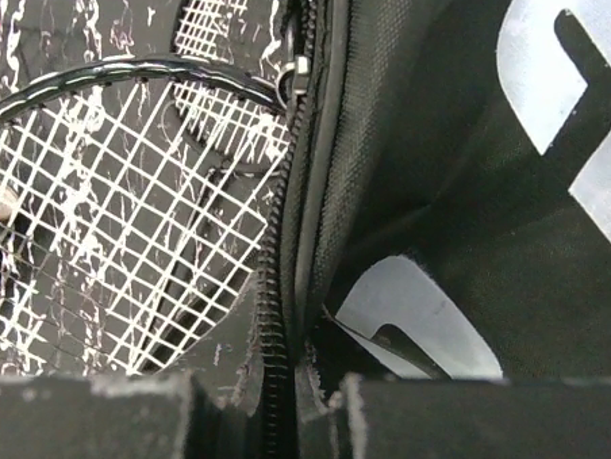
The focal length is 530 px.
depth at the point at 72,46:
485mm
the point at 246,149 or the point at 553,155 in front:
the point at 553,155
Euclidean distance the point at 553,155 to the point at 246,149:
184mm
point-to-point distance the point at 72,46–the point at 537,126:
423mm
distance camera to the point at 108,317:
408mm
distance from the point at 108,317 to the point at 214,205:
132mm
